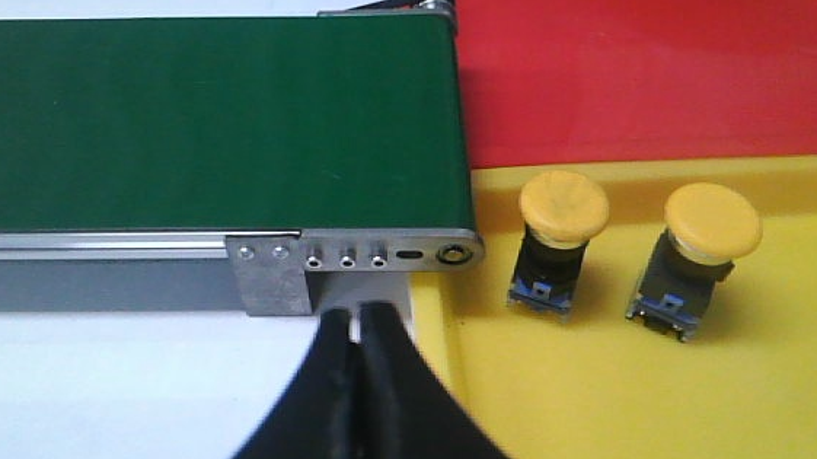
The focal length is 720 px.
**Question:** To blur out the part of the yellow tray at (656,432) for privacy, which half of the image should I blur, left or right?
**Answer:** Right.

**Question:** If this photo were cropped to just its left half, would most of the red tray at (650,29) survive the crop?
**Answer:** No.

